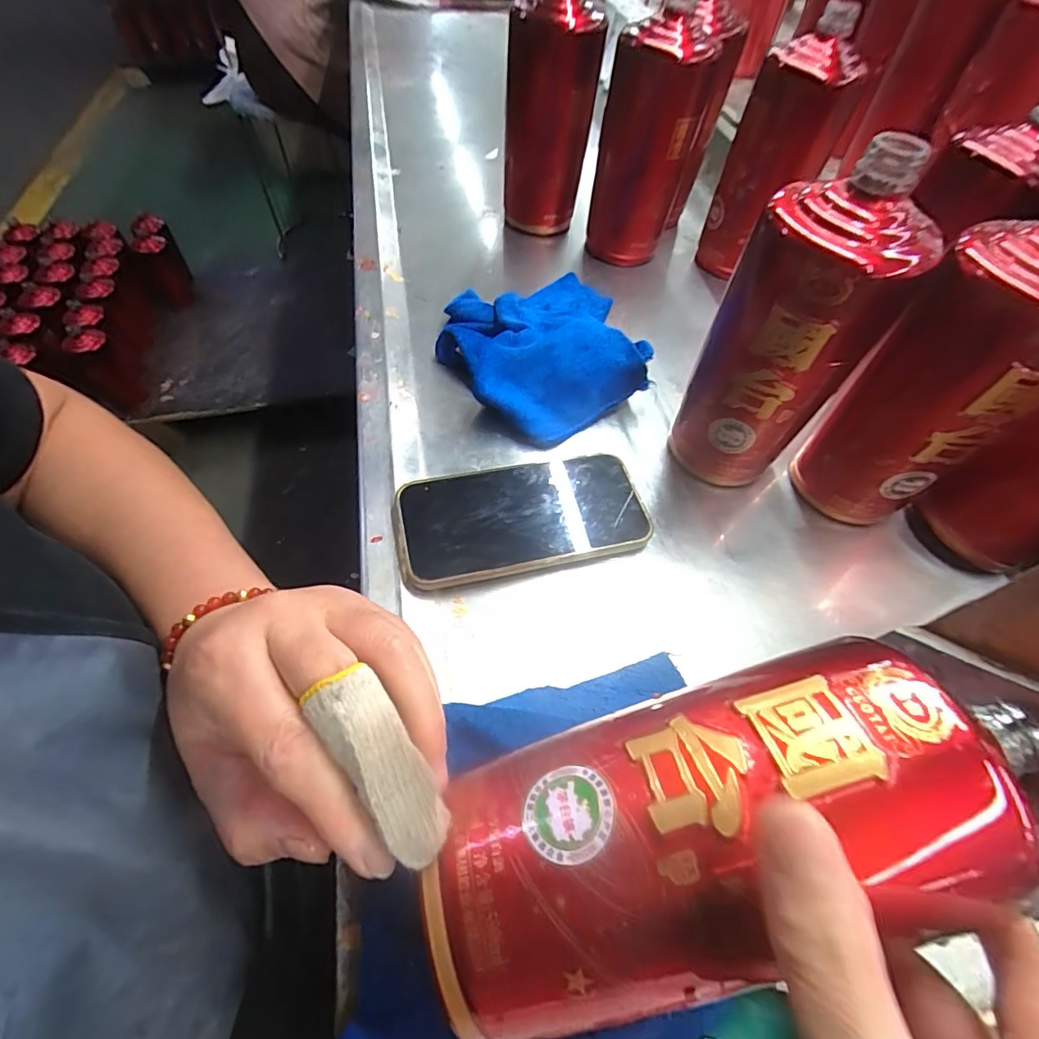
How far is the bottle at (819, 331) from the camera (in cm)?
29.3
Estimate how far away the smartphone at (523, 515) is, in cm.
32.8
